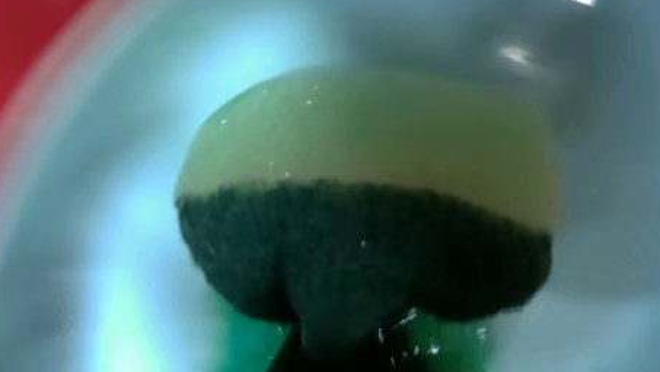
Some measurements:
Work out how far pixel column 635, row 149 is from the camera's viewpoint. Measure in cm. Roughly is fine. 11
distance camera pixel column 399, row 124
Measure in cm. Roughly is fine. 9
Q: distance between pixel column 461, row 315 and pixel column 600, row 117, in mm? 56
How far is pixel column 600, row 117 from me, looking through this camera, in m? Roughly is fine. 0.10
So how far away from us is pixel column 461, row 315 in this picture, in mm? 114
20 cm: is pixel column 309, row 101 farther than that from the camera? no
